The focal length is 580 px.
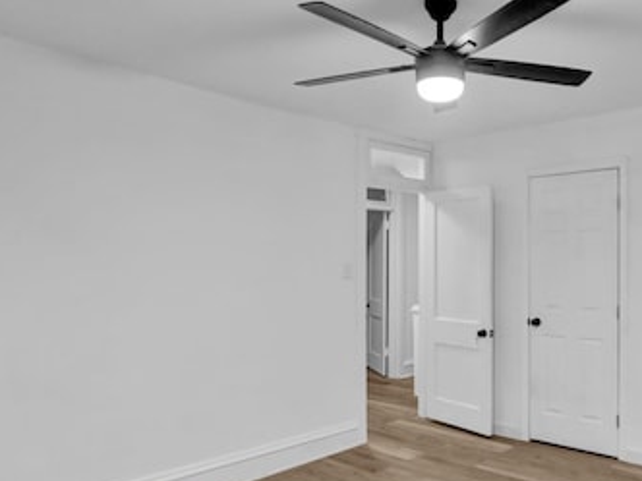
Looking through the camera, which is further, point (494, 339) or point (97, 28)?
point (494, 339)

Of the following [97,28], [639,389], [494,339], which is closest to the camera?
[97,28]

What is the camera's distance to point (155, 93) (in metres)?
3.71

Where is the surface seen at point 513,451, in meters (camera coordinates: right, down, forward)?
(1.47, 1.62, 4.19)

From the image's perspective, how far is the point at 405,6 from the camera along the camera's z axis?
2513 mm

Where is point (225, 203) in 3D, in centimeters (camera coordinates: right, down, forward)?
(-59, -23, 397)

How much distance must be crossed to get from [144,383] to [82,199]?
1089mm

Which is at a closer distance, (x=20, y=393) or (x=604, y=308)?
(x=20, y=393)

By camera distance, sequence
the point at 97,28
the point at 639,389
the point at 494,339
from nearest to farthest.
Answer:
1. the point at 97,28
2. the point at 639,389
3. the point at 494,339

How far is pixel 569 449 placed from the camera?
13.5ft

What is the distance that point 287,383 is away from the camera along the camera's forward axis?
421 cm

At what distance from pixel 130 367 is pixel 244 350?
733 mm

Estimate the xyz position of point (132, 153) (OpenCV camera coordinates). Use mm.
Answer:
(-1035, -486, 3619)

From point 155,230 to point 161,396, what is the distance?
0.99 m

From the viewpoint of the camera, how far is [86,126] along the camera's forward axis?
3459mm

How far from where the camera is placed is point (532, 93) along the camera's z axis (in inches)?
142

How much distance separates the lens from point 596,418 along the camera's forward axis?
156 inches

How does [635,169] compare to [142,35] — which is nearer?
[142,35]

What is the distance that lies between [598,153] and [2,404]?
13.0ft

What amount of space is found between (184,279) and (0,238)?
96 cm

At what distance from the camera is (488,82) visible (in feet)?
11.3

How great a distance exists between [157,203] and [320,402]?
1834 millimetres

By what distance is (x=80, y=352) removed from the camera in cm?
340
